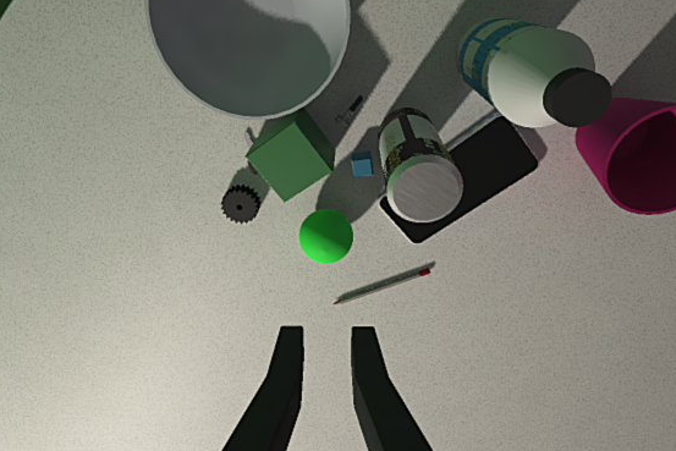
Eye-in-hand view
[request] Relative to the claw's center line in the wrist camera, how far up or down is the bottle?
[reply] Target offset 5.3 cm up.
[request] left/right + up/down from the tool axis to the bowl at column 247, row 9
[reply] 7.1 cm left and 8.1 cm up should do it.
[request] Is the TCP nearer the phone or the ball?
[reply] Nearer: the ball
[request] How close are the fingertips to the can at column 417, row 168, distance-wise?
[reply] I'd put it at 18.4 cm.
